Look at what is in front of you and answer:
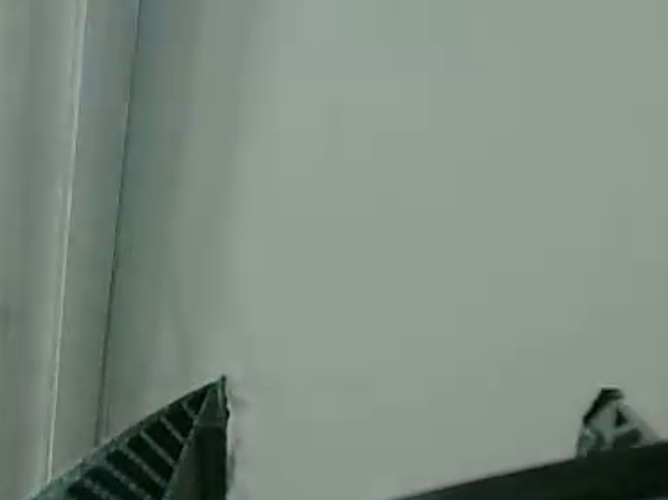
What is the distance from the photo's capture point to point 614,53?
21.9 cm

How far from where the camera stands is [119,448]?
0.108 metres

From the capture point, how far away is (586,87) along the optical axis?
0.732 ft

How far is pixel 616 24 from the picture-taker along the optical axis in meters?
0.216

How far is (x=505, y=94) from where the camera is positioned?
22.7 cm

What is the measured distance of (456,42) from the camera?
22.3 cm
